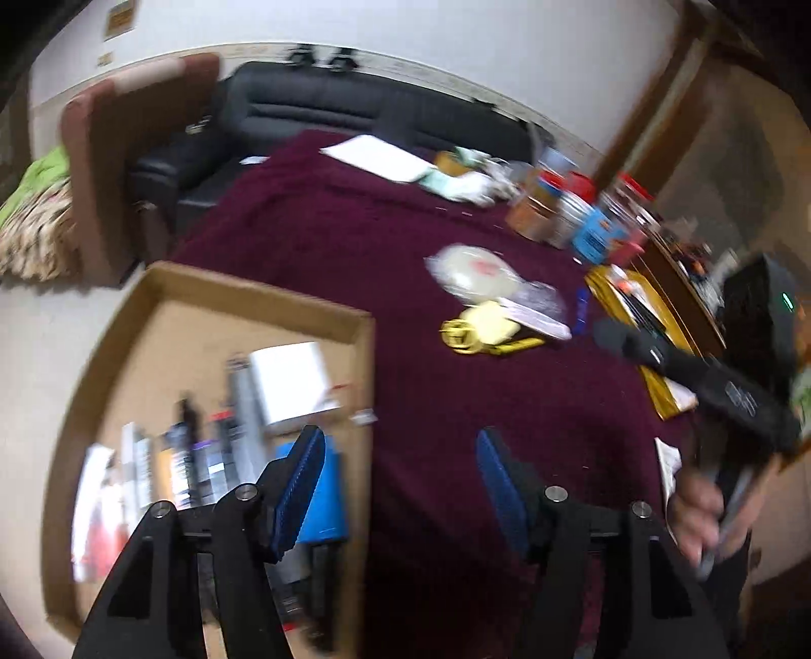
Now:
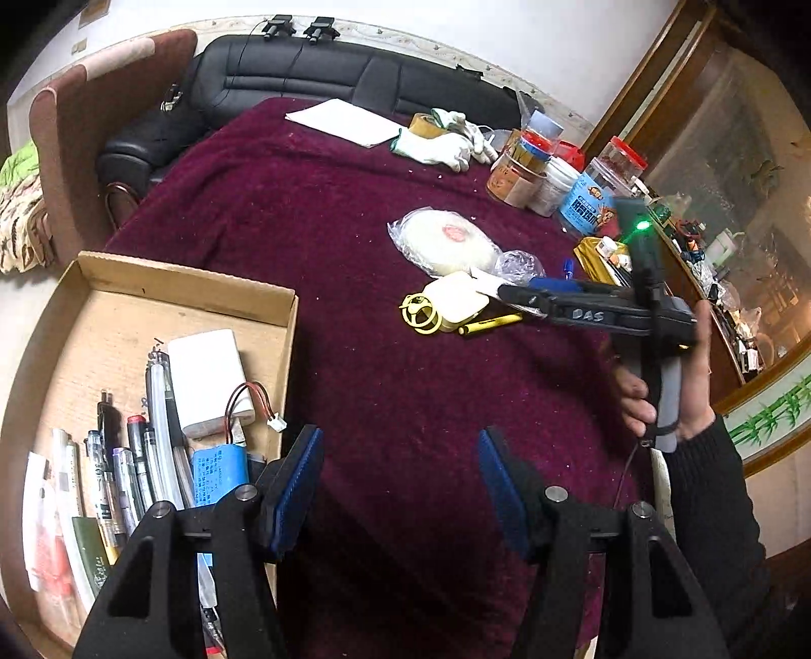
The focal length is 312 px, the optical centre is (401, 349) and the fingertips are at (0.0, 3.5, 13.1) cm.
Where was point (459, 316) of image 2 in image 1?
[493, 339]
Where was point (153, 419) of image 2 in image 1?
[238, 417]
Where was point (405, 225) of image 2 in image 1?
[441, 259]
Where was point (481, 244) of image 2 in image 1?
[507, 276]
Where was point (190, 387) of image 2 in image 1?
[276, 390]
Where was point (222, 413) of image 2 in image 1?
[307, 413]
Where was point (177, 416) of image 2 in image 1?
[261, 415]
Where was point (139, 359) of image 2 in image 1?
[215, 365]
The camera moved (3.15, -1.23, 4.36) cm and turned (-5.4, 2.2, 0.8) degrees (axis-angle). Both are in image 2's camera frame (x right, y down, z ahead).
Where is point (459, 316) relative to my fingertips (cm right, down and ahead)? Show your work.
Match in image 1: (493, 339)
Lens distortion: too large to triangulate
Depth ≈ 26.9 cm
Right of the camera = (x - centre x) * depth / focal length = (459 - 401) * 26.9 / 312 = 5.0 cm
Down from the camera = (y - centre y) * depth / focal length = (316 - 349) * 26.9 / 312 = -2.8 cm
Offset = (right, down, depth) - fingertips = (5.0, -2.8, 26.9) - (0.0, 3.5, 13.1) = (5.0, -6.3, 13.8) cm
Between the fingers? no
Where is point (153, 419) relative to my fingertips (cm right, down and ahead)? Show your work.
Match in image 1: (238, 417)
Lens distortion: too large to triangulate
Depth ≈ 13.4 cm
Right of the camera ≈ -14.2 cm
Down from the camera ≈ 4.1 cm
Offset = (right, down, depth) - fingertips = (-14.2, 4.1, 13.4) - (0.0, 3.5, 13.1) = (-14.2, 0.6, 0.3) cm
Between the fingers? no
